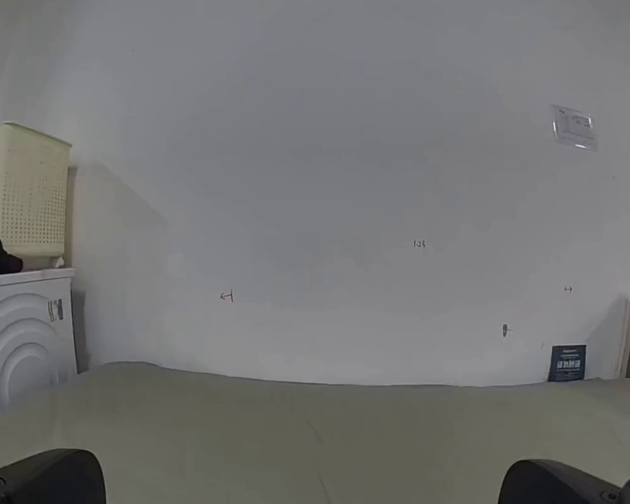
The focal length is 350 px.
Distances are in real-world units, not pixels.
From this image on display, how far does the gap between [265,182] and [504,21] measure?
3.923 ft

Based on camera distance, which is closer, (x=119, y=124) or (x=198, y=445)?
(x=198, y=445)

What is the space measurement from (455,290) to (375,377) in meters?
0.398

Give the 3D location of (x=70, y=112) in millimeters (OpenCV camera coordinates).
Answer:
(-1066, -653, 1241)

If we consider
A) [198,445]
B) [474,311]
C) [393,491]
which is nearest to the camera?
[393,491]

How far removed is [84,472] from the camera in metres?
0.064

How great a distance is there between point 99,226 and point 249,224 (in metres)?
0.622

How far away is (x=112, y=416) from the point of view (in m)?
0.681

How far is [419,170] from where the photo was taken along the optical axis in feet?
3.732

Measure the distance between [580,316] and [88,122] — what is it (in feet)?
6.957

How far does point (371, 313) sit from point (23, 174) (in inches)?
50.02

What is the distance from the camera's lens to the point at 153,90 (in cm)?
121.0

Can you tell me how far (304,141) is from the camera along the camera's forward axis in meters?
1.164

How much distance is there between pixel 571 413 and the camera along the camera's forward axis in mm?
727

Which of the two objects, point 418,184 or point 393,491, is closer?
point 393,491

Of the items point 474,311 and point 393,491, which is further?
point 474,311

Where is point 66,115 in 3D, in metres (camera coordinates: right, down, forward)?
(-1.088, -0.643, 1.242)

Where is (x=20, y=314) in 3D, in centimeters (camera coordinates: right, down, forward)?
(-89.5, 16.2, 80.8)

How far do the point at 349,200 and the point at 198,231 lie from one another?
0.525 metres

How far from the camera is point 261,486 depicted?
0.490 meters

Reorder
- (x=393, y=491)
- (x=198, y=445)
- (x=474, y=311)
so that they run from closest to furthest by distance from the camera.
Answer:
(x=393, y=491) → (x=198, y=445) → (x=474, y=311)

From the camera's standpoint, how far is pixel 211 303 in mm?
1170

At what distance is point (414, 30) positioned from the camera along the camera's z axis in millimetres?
1148
